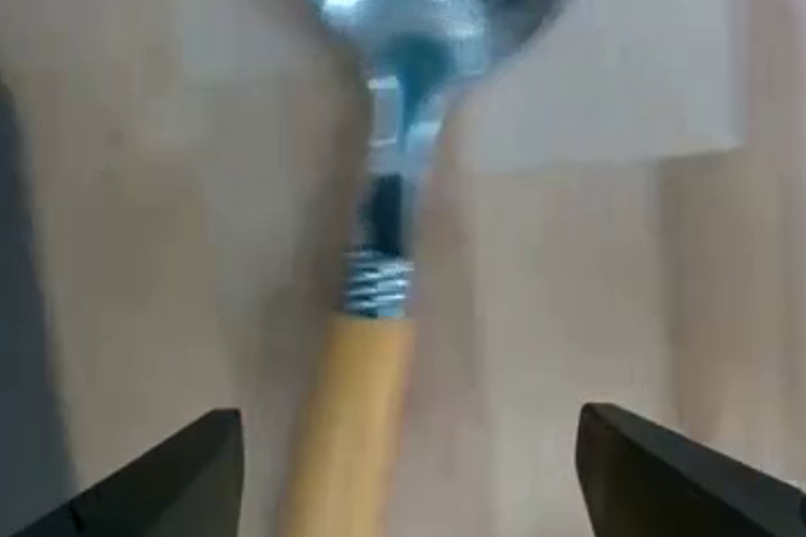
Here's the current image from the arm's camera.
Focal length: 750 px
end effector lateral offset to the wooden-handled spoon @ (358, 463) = 0.4in left
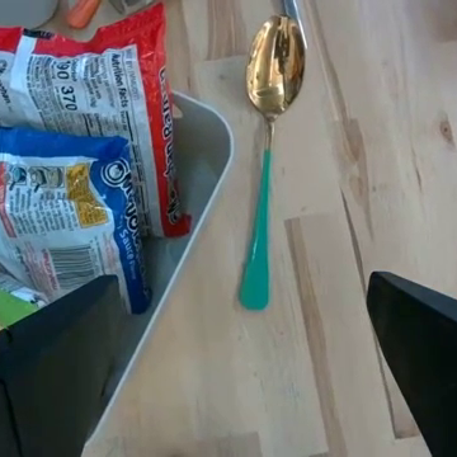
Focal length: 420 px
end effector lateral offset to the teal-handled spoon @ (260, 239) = 0.8in right
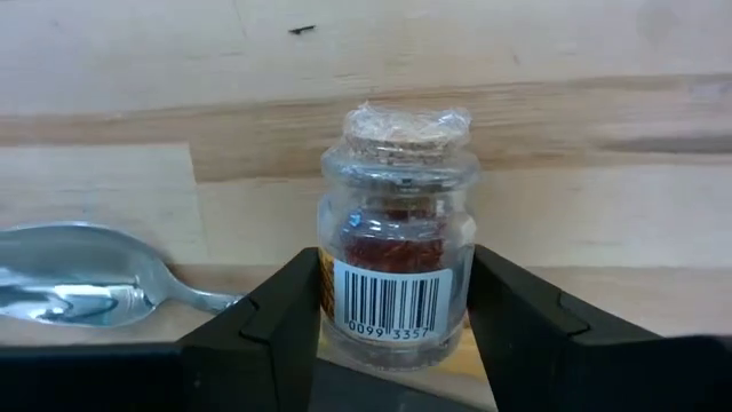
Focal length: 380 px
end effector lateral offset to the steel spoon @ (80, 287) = 4.4in left
